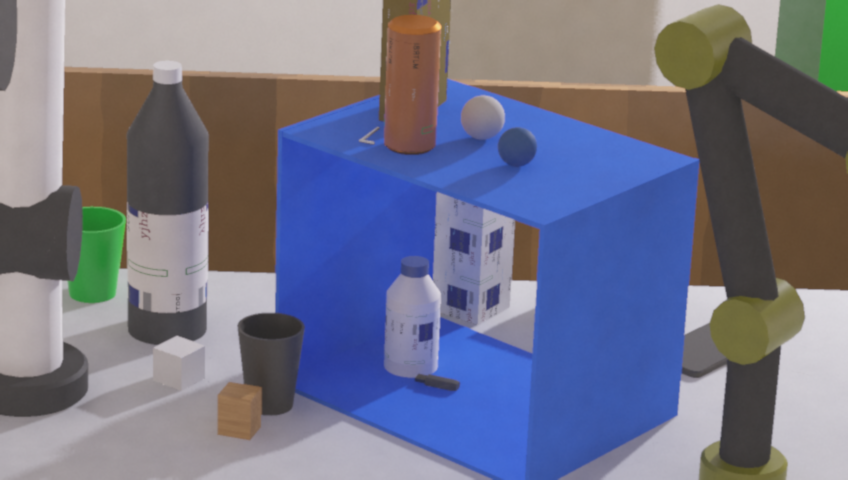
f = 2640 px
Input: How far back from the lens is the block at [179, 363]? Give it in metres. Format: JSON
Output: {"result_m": 2.80}
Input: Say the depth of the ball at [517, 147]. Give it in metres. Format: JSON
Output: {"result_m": 2.63}
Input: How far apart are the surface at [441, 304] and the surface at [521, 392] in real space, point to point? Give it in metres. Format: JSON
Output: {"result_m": 0.23}
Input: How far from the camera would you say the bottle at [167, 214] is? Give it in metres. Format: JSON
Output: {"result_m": 2.85}
